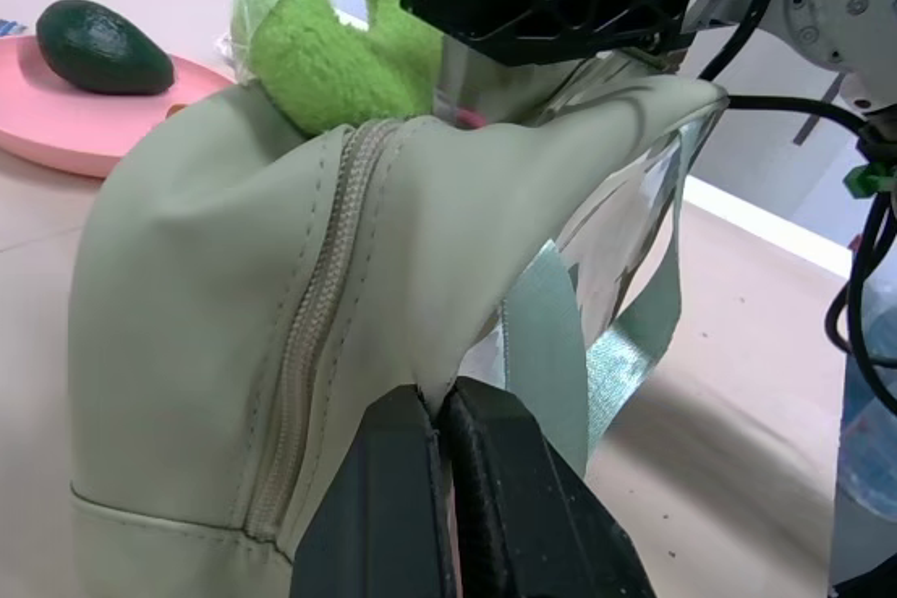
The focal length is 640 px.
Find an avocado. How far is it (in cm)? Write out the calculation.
Pixel: (104, 44)
Opposite edges: (77, 88), (128, 21)
Span in the image = √((128 - 77)² + (88 - 21)²) = 84 px
Actual span ≈ 5.8 cm
Depth = focal length × actual span / span in the image = 640 × 5.8 / 84 = 44.2 cm
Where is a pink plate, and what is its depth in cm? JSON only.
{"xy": [39, 117], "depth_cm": 40.1}
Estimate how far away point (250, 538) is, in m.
0.136
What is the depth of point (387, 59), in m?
0.150
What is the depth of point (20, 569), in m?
0.194
